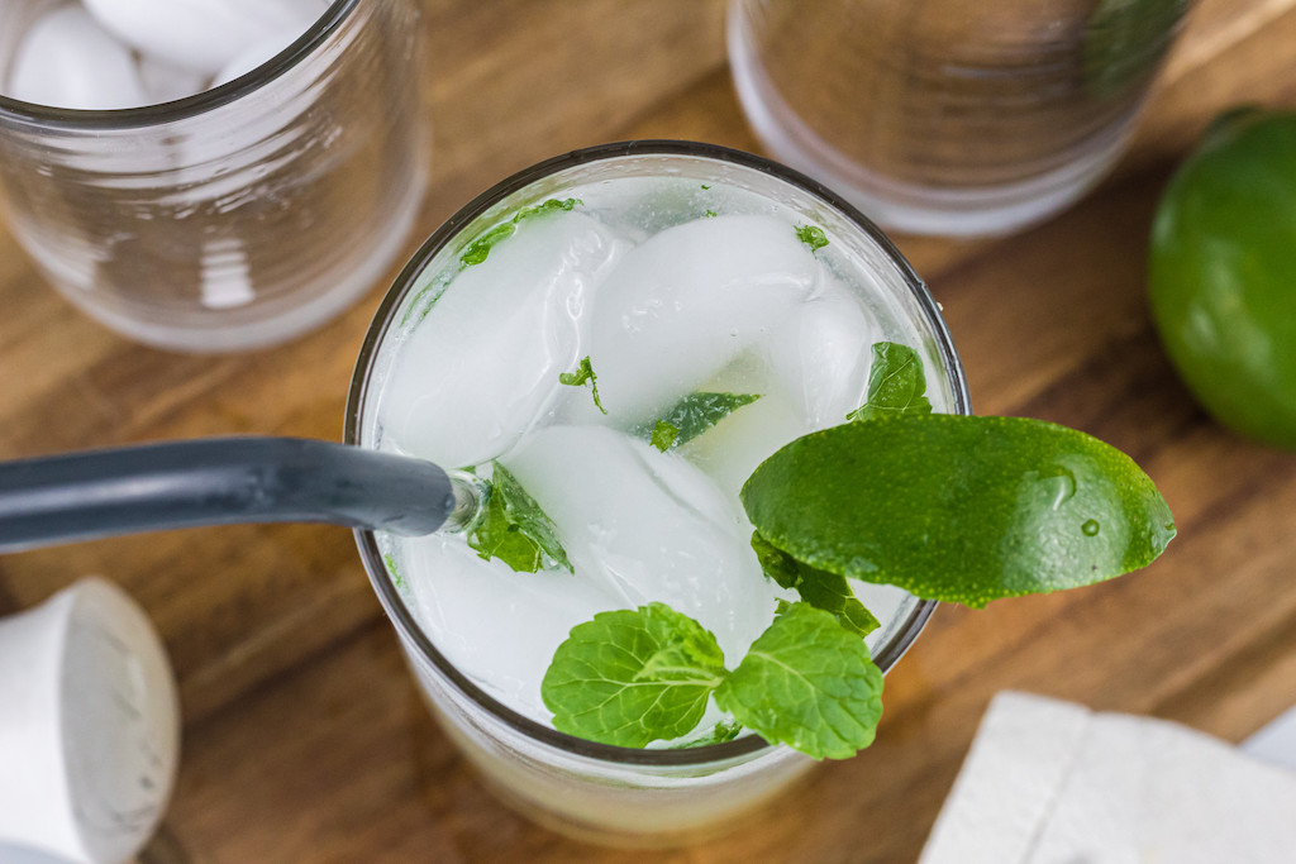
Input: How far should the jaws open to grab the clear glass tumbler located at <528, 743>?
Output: 8.6 centimeters
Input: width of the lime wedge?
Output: 2.3 centimeters
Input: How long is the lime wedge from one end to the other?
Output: 5.4 centimeters
